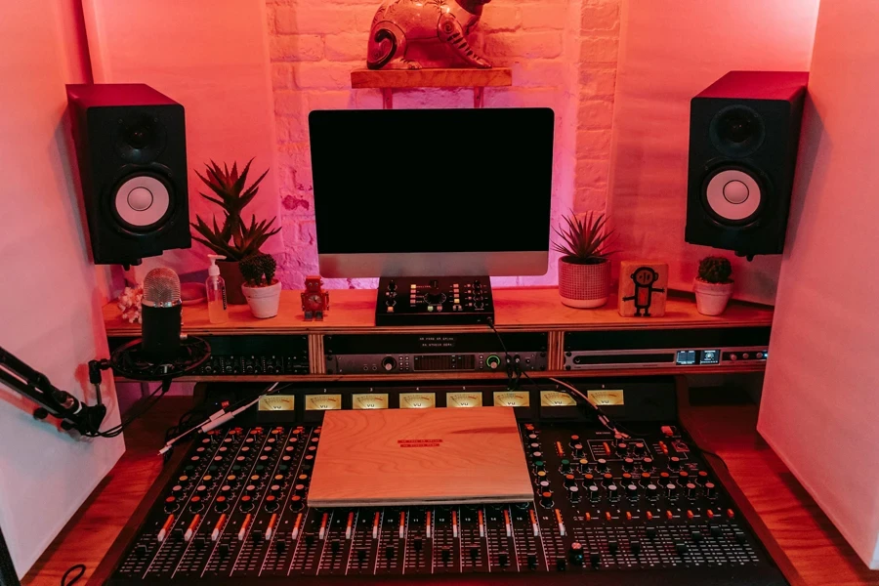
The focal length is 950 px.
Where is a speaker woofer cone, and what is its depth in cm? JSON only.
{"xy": [142, 202], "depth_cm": 223.6}
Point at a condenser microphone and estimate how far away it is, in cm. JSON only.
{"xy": [161, 314], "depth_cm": 199.3}
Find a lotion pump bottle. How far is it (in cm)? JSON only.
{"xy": [216, 292], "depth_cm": 234.7}
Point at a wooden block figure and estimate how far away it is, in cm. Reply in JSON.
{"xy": [643, 288], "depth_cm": 235.1}
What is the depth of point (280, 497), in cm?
206.1
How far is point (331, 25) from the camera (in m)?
2.583
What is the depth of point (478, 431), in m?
2.223
